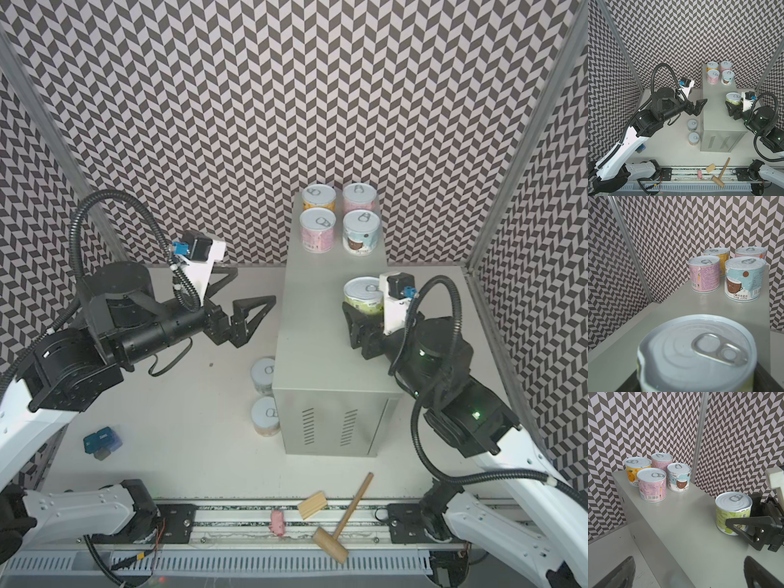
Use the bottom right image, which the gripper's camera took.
Estimate the distance between the camera and the green can @ (x=733, y=508). Answer: 0.223 meters
In this picture, the green can @ (x=733, y=508) is left of the gripper or right? Answer: right
